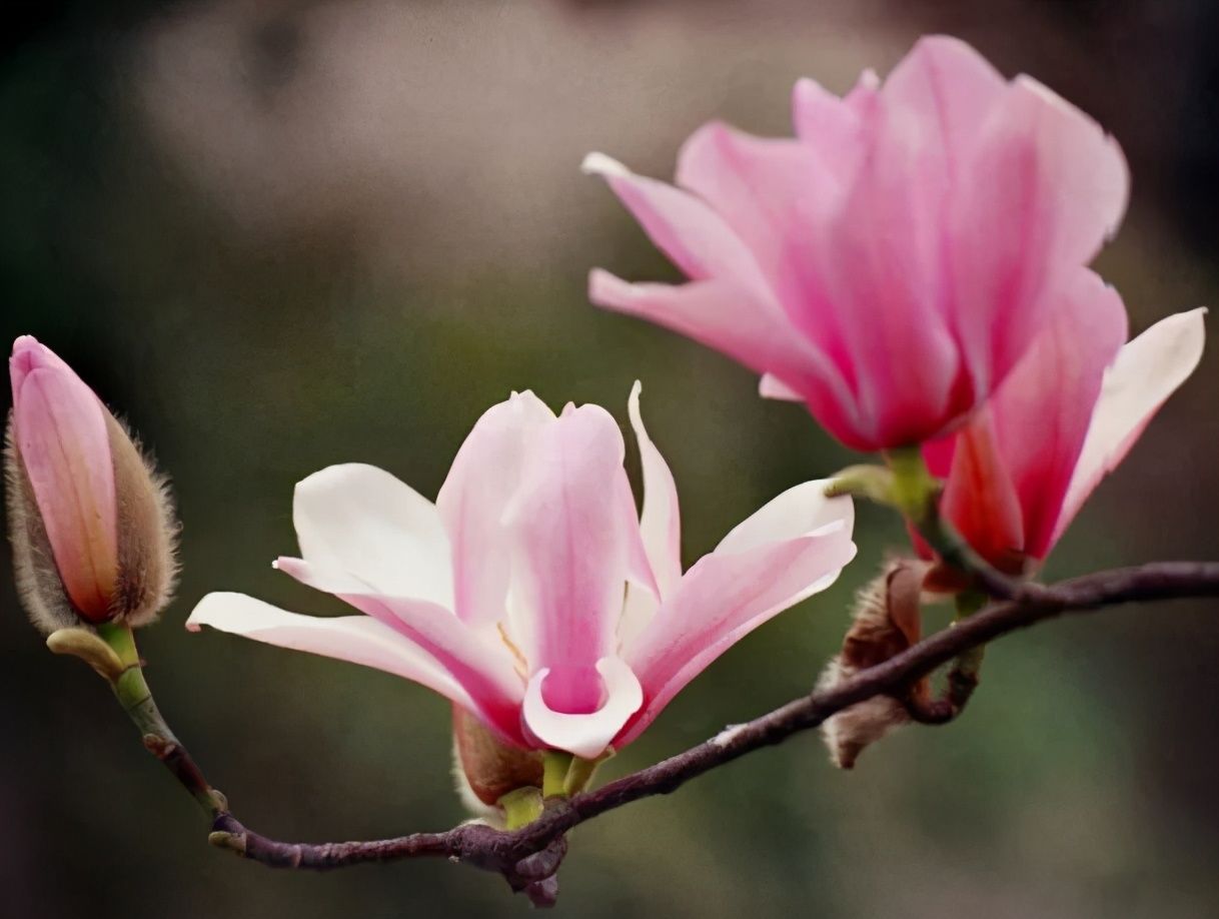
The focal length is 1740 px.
need distance the fuzzy bud sheath located at (876,648) to the flower petal located at (570,554)
[A] 4.8 centimeters [B] 6.9 centimeters
Answer:
A
What depth does the camera see the white petal located at (328,639) at?
[A] 12.8 centimeters [B] 26.4 centimeters [C] 54.5 centimeters
Answer:
B
How much distance separates the camera from the pink and white striped petal located at (487,504)?
[A] 7.6 centimeters [B] 27.2 centimeters [C] 11.6 centimeters [D] 17.7 centimeters
Answer:
B
